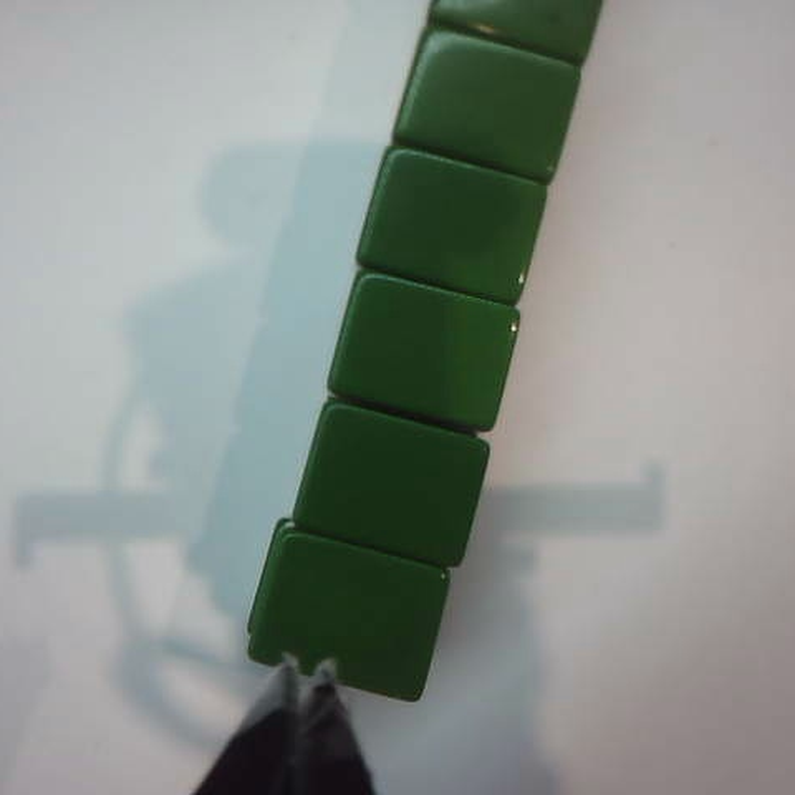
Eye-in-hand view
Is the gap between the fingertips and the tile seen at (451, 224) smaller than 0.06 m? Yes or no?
No

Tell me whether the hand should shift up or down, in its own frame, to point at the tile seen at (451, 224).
Up

